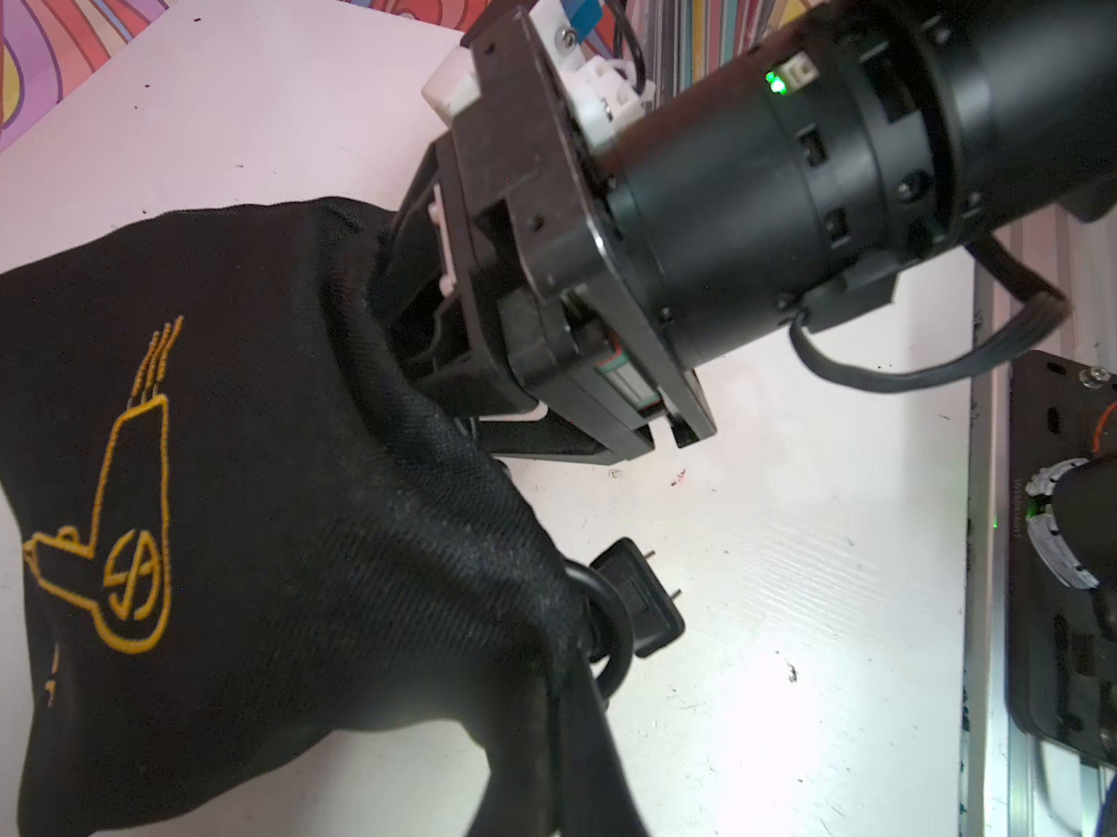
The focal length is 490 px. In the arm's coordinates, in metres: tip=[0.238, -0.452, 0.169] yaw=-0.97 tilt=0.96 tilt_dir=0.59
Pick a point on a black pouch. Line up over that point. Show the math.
Black pouch: pixel (190, 483)
Spot straight below the gripper: (548, 681)
Error right in the image ~ -0.086 m
Error up in the image ~ 0.039 m
Image right, in the arm's axes = (cos(yaw), sin(yaw)) = (cos(-0.97), sin(-0.97)) = (0.565, -0.825)
Image up, in the arm's axes = (-sin(yaw), cos(yaw)) = (0.825, 0.565)
Move = error right * image right + error up * image up = -0.086 * (0.565, -0.825) + 0.039 * (0.825, 0.565) = (-0.016, 0.093) m
Target = tip + move = (0.238, -0.452) + (-0.016, 0.093) = (0.222, -0.359) m
Length of the move = sqrt((-0.016)**2 + 0.093**2) = 0.094 m
Lined up before the move (within 0.02 m)? 0.094 >= 0.02, so no
